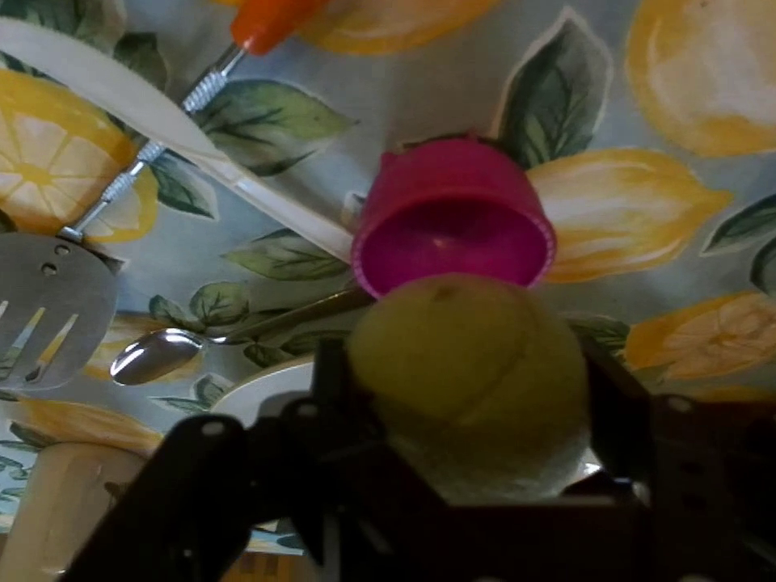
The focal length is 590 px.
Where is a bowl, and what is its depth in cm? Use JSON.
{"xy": [451, 173], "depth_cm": 16.2}
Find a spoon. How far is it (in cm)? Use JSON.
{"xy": [156, 356], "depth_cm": 27.5}
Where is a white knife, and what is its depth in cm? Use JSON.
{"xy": [152, 114], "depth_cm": 16.5}
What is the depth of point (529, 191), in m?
0.169
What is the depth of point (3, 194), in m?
0.206
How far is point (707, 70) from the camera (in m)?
0.158
